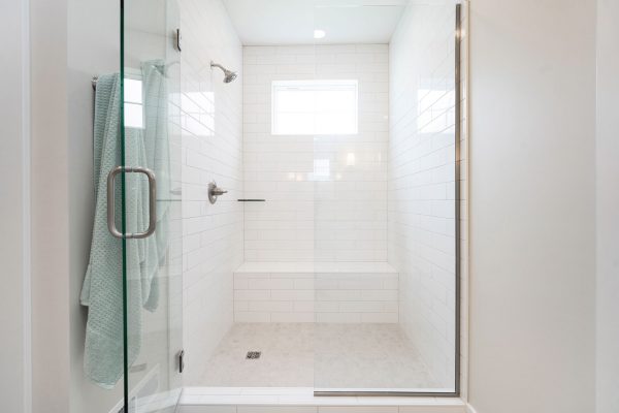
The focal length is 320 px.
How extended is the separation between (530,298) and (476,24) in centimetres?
112

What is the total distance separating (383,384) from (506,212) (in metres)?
0.98

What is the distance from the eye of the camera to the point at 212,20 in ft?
6.97

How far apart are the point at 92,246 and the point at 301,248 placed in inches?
77.0

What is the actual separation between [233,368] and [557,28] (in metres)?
2.02

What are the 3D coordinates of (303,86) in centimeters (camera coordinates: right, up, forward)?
(-4, 95, 251)

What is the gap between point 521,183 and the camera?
1.06 m

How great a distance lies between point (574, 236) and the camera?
2.78 ft

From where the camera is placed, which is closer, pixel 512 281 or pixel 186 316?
pixel 512 281

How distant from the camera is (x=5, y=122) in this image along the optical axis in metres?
0.97

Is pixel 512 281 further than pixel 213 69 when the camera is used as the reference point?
No

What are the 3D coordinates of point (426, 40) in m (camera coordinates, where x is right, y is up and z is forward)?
(0.65, 0.91, 1.76)

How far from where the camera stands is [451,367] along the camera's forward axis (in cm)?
150

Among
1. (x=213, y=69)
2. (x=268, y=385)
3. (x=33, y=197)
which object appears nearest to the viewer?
(x=33, y=197)

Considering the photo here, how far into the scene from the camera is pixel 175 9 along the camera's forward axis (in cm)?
130

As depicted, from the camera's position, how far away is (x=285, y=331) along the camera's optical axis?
2.25 m

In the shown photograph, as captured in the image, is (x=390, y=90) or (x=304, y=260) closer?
(x=390, y=90)

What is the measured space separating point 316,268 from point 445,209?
2.46 ft

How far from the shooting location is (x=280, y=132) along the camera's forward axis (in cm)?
293

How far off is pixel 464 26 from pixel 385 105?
1.66ft

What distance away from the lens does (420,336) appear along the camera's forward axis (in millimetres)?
1743

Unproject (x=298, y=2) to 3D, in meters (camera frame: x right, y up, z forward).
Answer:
(-0.08, 1.50, 2.34)

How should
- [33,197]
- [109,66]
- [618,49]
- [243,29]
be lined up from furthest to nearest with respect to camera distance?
[243,29], [109,66], [33,197], [618,49]
